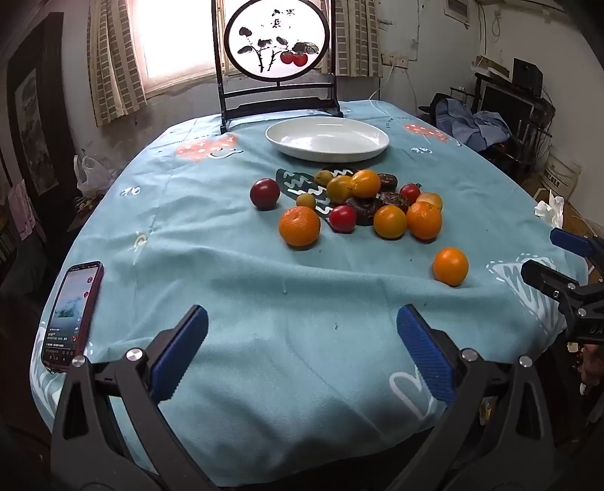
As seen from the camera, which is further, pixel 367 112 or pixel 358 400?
pixel 367 112

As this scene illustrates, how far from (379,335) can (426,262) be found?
10.9cm

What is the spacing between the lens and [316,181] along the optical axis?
33.8 centimetres

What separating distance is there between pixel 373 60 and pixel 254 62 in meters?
0.77

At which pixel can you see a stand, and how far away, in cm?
[278,57], 51.9 cm

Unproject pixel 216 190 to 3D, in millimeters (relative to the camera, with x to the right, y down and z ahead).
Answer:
(-137, -78, 346)

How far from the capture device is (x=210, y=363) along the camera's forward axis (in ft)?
0.49

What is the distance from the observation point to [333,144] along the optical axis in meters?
0.46

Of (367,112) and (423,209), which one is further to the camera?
(367,112)

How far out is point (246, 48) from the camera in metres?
0.49

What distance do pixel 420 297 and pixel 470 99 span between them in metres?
1.76

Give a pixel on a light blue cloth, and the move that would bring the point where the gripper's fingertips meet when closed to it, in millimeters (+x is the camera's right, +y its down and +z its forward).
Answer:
[227,272], offset (-74, -2, 88)

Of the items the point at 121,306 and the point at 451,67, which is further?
the point at 451,67

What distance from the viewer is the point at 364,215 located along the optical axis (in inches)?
10.53

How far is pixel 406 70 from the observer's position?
1086 millimetres

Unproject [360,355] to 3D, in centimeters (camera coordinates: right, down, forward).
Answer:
(4.2, 8.5, 15.1)

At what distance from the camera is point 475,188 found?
1.089ft

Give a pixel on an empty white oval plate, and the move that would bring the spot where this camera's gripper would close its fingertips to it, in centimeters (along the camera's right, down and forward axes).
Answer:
(327, 138), offset (5.8, -26.1, 35.3)

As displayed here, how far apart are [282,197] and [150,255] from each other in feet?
0.64

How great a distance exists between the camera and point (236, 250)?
251mm

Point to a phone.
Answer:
(74, 314)
